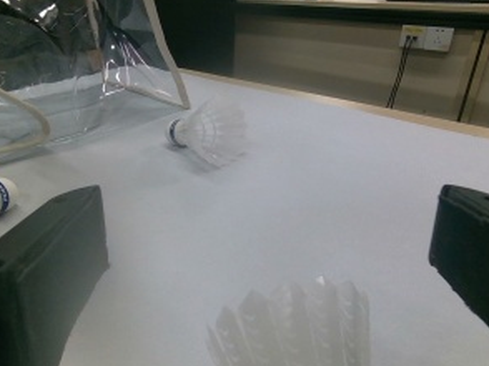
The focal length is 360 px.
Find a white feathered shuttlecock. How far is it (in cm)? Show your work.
Pixel: (293, 333)
Edges: (215, 326), (368, 326)
Size in the image = 368 - 215 = 153 px
True size ≈ 7.2 cm
Distance = focal length × true size / size in the image = 360 × 7.2 / 153 = 16.9 cm
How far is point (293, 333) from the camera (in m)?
0.167
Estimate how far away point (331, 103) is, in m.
0.484
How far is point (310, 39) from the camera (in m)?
1.707
